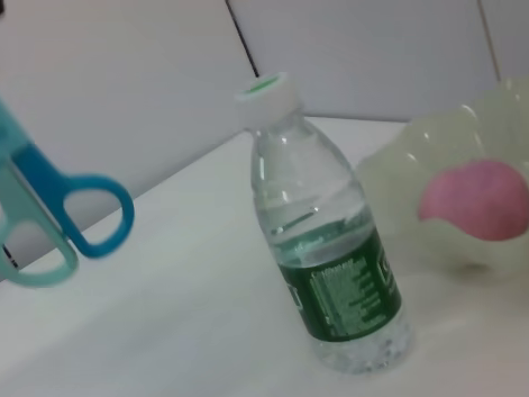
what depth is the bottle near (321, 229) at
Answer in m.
0.363 m
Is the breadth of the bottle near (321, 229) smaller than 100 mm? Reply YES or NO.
YES
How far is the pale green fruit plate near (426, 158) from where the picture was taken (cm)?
54.2 cm
